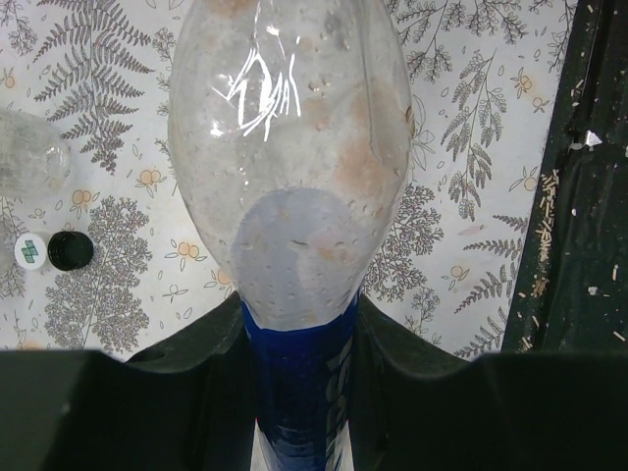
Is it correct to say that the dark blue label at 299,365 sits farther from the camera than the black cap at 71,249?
no

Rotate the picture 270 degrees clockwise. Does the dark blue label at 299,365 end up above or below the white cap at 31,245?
above

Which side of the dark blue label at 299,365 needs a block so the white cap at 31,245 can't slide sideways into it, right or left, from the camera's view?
left

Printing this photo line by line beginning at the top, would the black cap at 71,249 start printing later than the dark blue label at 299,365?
no

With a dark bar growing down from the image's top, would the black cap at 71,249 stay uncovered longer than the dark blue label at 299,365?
no

